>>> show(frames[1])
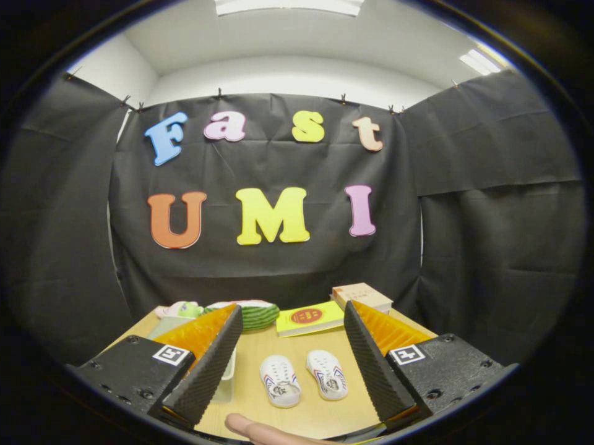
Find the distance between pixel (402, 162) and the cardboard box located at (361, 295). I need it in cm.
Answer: about 93.6 centimetres
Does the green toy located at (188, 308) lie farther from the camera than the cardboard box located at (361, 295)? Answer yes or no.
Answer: no
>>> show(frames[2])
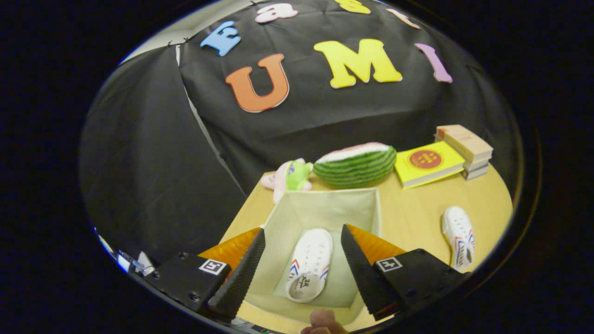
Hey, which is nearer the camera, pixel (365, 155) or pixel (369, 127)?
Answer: pixel (365, 155)
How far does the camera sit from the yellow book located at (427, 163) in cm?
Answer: about 37.5 centimetres
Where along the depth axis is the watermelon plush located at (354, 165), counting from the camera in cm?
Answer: about 42.3 centimetres
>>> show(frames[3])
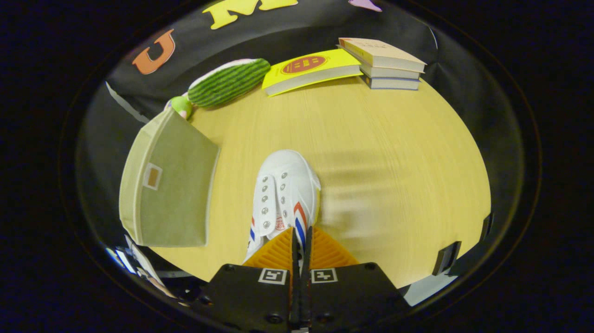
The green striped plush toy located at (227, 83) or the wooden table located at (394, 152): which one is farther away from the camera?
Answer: the green striped plush toy
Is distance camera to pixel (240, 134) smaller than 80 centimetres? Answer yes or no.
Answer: yes
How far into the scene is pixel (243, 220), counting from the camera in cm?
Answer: about 22.5 centimetres
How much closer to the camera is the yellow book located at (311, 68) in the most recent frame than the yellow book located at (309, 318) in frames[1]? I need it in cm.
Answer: 38.6 centimetres
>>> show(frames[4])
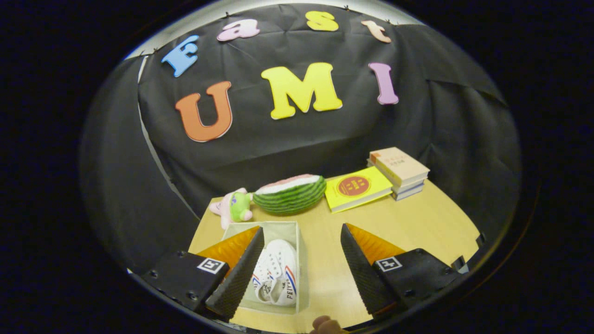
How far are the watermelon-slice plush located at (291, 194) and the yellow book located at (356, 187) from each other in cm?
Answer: about 26.9 centimetres
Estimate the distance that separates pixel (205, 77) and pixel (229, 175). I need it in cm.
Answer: about 60.7 centimetres
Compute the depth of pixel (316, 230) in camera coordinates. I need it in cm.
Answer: about 47.7 centimetres
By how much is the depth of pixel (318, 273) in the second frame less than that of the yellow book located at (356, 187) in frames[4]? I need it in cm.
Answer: 35.0 centimetres
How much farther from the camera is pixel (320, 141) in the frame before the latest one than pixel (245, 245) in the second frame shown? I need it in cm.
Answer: 16.2 centimetres
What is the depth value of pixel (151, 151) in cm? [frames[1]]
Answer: about 81.0 centimetres
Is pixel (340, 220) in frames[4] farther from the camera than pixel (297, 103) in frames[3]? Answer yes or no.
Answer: yes
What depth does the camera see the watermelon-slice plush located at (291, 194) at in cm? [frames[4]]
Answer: about 50.6 centimetres
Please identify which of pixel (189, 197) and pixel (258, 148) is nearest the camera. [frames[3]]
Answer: pixel (189, 197)
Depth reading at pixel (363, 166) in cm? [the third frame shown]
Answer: about 22.6 centimetres
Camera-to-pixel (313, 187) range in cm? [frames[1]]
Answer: about 98.8 centimetres
